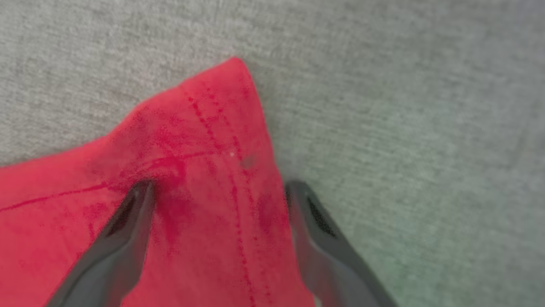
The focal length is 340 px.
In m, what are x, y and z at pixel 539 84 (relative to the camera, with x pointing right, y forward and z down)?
(0.065, 0.094, -0.017)

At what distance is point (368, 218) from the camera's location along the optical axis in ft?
0.318

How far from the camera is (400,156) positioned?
95 millimetres

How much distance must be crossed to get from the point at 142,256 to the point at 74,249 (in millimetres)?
32

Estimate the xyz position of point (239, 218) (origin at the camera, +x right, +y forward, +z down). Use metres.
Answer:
(-0.009, 0.096, 0.019)

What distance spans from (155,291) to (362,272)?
0.064m

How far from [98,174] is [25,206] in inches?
1.06

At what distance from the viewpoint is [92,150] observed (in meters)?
0.091

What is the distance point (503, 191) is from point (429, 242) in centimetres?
2.2

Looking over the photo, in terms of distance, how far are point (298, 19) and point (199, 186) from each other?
0.051 meters

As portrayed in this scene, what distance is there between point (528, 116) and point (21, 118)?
13.8cm

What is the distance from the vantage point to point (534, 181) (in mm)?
97

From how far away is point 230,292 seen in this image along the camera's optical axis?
10.0cm

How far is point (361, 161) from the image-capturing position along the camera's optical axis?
95mm

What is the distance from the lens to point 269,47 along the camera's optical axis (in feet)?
0.297

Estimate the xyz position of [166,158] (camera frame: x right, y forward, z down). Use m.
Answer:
(-0.030, 0.093, 0.001)

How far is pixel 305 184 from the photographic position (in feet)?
0.310

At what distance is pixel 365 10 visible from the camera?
9.0cm
